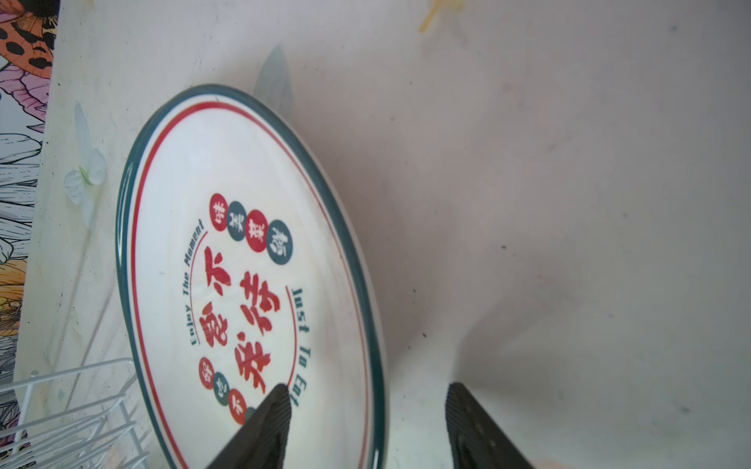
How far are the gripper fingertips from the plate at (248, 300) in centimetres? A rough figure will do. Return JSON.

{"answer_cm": 8}

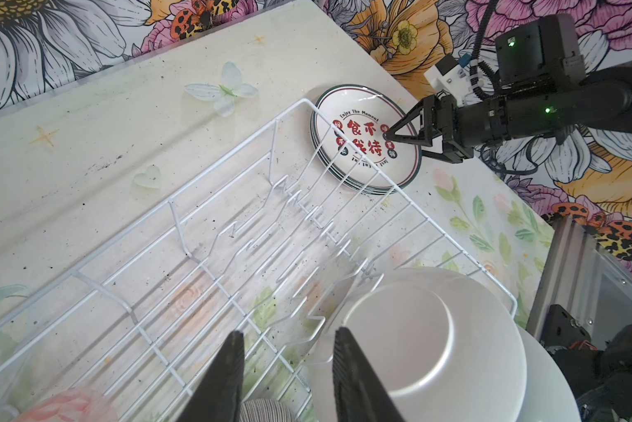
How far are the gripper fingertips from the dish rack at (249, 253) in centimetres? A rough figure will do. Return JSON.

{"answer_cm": 28}

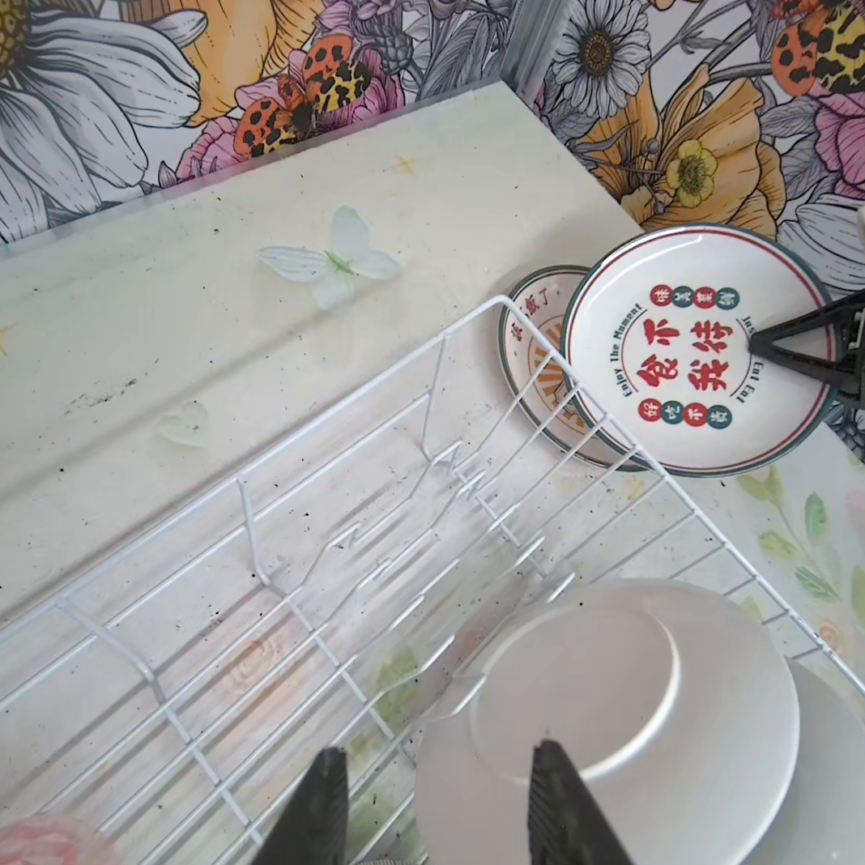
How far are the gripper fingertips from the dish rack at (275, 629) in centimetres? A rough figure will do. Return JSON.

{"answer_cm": 28}

